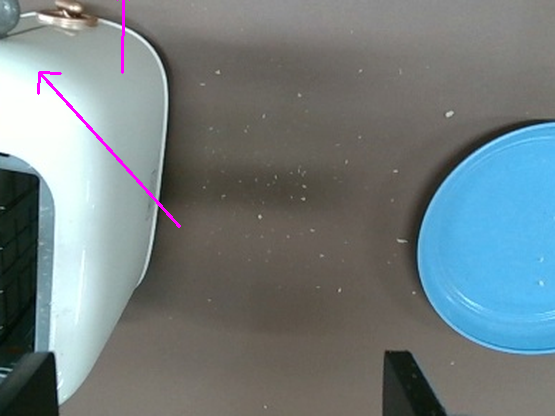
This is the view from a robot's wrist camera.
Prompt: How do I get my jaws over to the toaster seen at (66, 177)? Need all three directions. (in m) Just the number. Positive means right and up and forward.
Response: -0.085, +0.041, +0.116

